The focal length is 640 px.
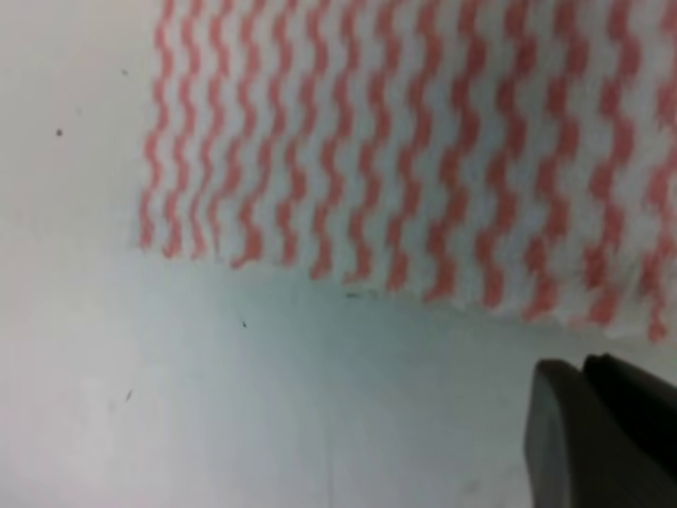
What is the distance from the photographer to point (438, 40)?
0.21 m

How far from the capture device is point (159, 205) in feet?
0.89

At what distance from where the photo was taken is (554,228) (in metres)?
0.19

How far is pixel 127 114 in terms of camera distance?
274mm

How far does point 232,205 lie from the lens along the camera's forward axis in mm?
251

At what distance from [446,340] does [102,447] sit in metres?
0.17

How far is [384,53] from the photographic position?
21.6 centimetres

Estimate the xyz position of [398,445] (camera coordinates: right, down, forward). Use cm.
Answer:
(2.4, 5.8, 21.8)

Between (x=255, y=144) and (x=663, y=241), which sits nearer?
(x=663, y=241)

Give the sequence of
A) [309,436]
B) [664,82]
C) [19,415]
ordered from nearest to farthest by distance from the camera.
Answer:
[664,82]
[309,436]
[19,415]

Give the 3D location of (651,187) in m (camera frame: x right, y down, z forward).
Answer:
(0.088, -0.023, 0.177)

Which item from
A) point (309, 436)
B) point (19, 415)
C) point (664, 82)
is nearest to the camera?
point (664, 82)

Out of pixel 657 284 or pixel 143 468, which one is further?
pixel 143 468

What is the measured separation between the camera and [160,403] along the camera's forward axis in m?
0.27

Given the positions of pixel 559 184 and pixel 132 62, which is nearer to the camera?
pixel 559 184

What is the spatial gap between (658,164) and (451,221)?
0.197 ft

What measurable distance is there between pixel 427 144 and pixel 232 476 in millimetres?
147

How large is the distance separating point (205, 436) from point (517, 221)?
5.89 inches

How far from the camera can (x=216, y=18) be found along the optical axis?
249mm

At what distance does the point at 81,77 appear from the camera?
0.28 m

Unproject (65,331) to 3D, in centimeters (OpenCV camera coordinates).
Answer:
(-12.3, 2.8, 30.4)

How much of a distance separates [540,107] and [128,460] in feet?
0.72

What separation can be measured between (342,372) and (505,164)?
0.293ft
